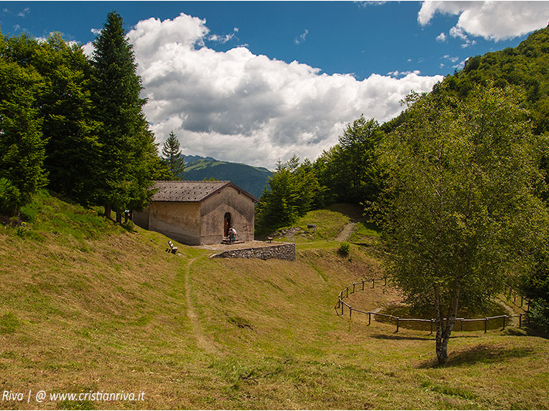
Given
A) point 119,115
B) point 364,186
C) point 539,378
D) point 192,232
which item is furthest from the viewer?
point 364,186

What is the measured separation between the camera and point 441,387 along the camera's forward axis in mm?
9871

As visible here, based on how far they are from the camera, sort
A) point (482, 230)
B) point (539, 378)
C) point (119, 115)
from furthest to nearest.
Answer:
point (119, 115)
point (482, 230)
point (539, 378)

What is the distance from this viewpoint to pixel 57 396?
20.4 feet

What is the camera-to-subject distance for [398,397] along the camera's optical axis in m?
9.00

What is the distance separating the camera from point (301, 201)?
55761mm

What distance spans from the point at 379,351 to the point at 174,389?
36.7 ft

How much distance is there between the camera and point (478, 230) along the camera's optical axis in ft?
41.1

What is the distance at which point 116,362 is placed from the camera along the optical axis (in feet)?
28.7

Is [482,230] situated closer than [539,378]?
No

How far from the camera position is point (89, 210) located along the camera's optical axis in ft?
76.1

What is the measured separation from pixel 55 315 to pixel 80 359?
332cm

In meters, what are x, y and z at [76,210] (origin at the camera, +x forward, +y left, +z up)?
(21.29, 13.28, -0.32)

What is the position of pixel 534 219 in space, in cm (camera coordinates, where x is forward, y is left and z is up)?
(1256, -971, -52)

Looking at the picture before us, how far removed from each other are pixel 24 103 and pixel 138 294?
1197 cm

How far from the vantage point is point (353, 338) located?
60.5 ft

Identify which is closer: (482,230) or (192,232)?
(482,230)

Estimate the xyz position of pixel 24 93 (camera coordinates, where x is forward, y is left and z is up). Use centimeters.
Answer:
(1703, 1353, 605)

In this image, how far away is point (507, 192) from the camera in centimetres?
1298

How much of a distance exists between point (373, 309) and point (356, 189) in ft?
114

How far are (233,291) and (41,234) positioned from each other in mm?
11387

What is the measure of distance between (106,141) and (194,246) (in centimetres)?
1155

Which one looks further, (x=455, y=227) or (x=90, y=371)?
(x=455, y=227)
